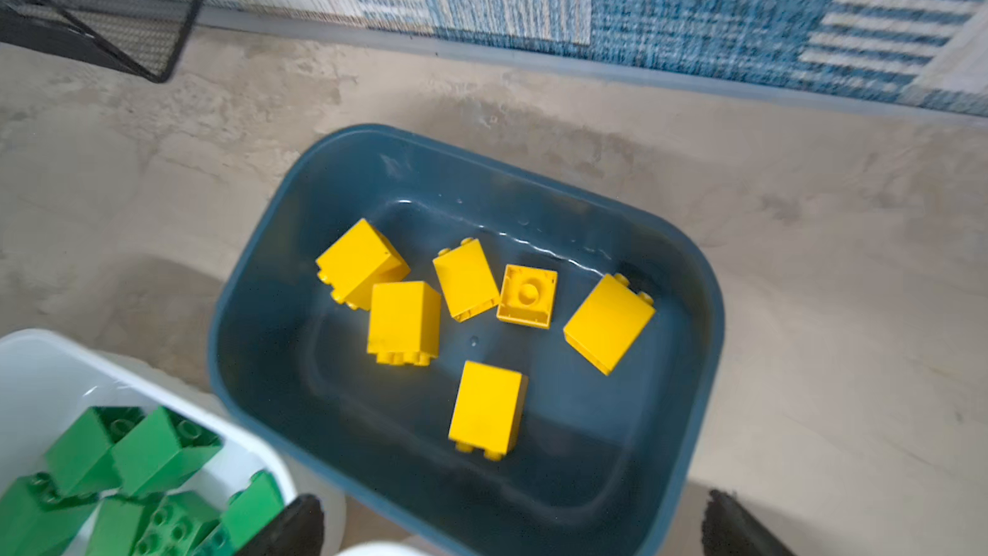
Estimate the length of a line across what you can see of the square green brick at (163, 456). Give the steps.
Actual size ~ 4.3 cm
Edges: (136, 427), (185, 481)
Size in pixels = sqrt((185 - 136)**2 + (481 - 427)**2) = 73 px
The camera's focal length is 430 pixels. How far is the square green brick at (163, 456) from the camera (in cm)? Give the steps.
Depth = focal length * actual size / size in pixels = 430 * 4.3 / 73 = 25.3 cm
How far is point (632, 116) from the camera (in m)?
0.292
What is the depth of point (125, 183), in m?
0.354
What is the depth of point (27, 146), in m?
0.386
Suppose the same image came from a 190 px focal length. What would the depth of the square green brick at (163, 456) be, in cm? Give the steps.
Depth = focal length * actual size / size in pixels = 190 * 4.3 / 73 = 11.2 cm
